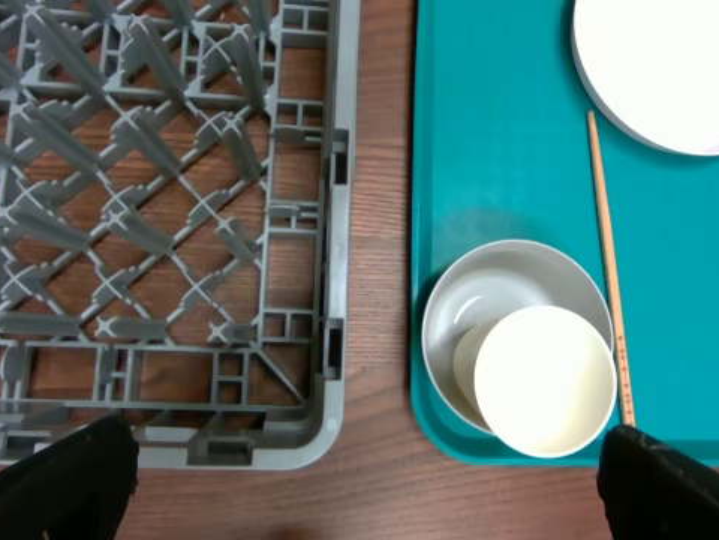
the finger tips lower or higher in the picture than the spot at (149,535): higher
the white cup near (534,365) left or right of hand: right
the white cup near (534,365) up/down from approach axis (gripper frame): down by 81mm
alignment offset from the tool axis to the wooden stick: right by 168mm / up by 13mm
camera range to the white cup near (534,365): 250mm
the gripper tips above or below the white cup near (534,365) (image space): below
